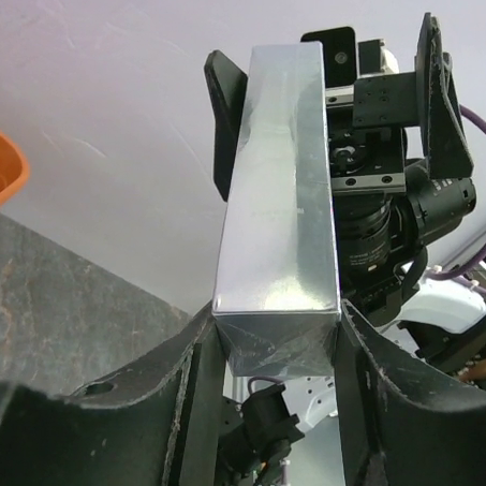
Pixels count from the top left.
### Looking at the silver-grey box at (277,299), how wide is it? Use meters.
0.037 meters

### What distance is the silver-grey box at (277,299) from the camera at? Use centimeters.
12.4 centimeters

